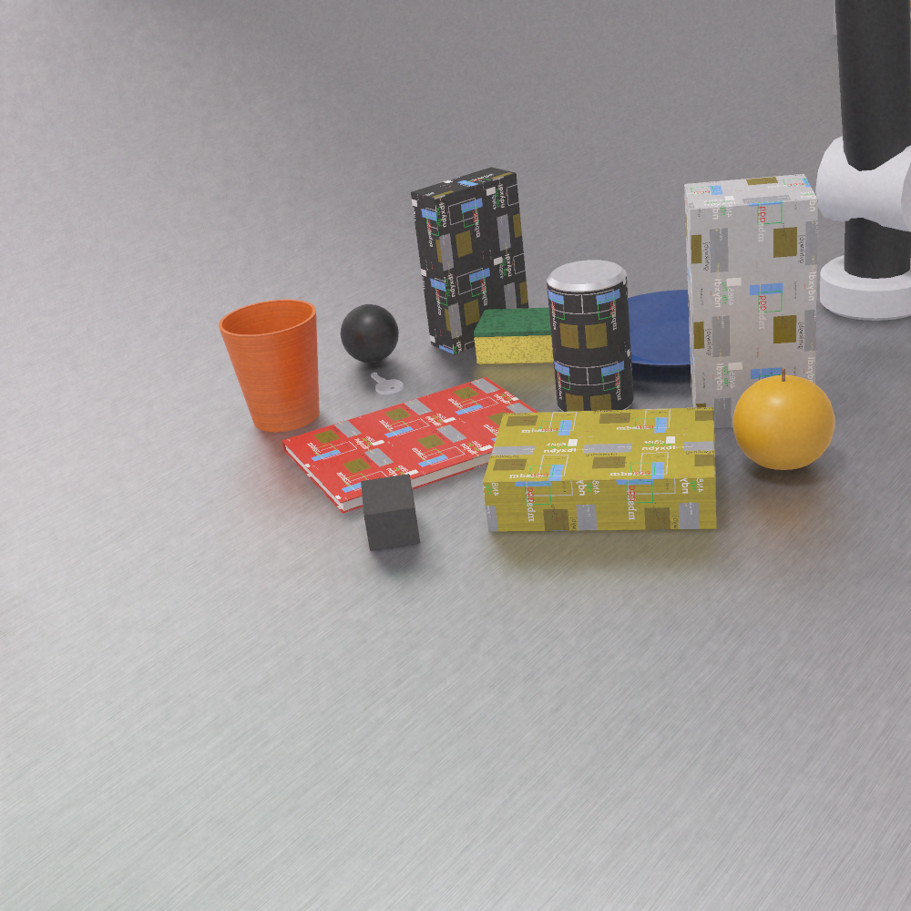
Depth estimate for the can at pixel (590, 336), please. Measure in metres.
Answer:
1.053 m
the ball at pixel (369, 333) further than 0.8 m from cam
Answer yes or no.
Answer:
yes
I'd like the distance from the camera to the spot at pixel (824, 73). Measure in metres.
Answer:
2.156 m
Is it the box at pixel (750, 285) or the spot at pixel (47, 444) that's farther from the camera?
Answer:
the spot at pixel (47, 444)
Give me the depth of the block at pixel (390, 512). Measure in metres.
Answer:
0.928 m
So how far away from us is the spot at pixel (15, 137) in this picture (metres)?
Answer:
2.464 m
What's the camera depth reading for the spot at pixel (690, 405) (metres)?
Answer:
1.095 m
